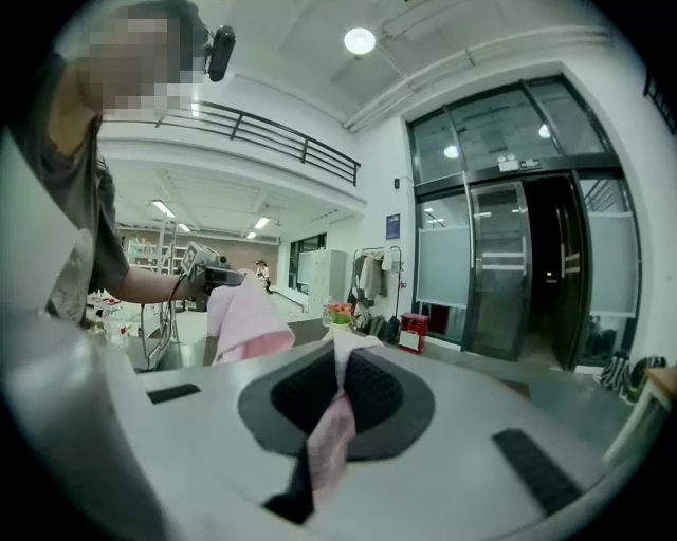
(1) Which is farther from the spot the photo was taken from, pixel (397, 323) or pixel (350, 166)?
Solution: Pixel (350, 166).
(2) Which is farther from the spot the photo was taken from, pixel (465, 243) or pixel (290, 256)?
Solution: Pixel (290, 256).
(3) Which is farther from the spot the photo was taken from, pixel (474, 303) or pixel (383, 138)?
Solution: Pixel (383, 138).
(4) How far off is pixel (321, 267) from whoever took this picture, in feet?
Solution: 12.2 ft.
(5) If you measured straight from pixel (350, 166) to pixel (397, 323) with a ruler, what would you get, in feet?
Solution: 11.2 ft.
